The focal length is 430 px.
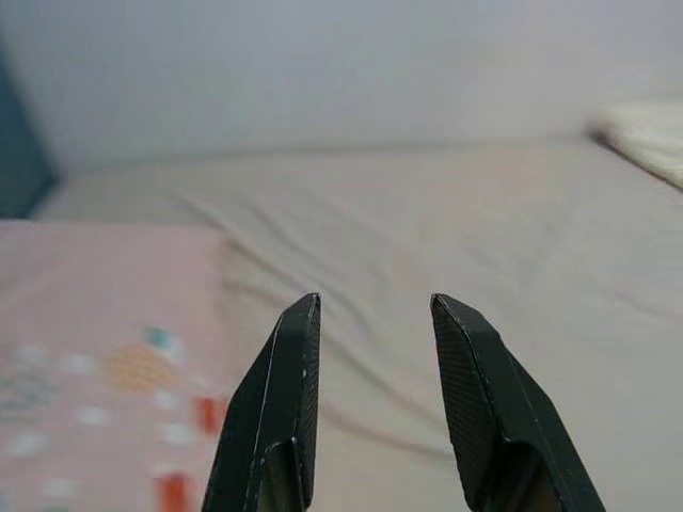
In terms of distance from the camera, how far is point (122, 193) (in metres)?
0.85

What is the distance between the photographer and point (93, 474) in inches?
12.41

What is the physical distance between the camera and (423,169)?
924mm

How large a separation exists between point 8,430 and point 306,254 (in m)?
0.44

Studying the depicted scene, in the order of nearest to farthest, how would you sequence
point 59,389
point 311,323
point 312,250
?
point 311,323, point 59,389, point 312,250

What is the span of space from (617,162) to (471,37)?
1.434ft

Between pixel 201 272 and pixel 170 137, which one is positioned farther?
pixel 170 137

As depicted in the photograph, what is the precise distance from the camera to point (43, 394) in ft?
1.16

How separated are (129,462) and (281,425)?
33.2 cm

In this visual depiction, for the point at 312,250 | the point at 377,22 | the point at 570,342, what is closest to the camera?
the point at 570,342

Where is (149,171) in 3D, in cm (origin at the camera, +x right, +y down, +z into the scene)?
(-40.7, -16.7, 91.6)

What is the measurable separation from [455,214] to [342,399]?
0.45m

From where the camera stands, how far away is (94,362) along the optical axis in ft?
1.28

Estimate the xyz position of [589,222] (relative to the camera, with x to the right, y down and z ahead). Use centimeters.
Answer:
(46.4, -5.1, 80.1)

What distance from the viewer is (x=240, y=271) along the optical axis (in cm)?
65.4

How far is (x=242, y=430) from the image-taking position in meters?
0.07

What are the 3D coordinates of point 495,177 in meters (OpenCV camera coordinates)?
(0.323, -0.151, 0.902)

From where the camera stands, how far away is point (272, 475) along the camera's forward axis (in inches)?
2.63

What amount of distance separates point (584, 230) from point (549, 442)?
0.83 m

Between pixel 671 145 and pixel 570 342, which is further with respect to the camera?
pixel 671 145

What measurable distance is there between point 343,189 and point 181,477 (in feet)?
2.00

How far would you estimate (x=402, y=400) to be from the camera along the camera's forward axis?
0.48 metres

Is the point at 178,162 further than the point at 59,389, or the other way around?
the point at 178,162
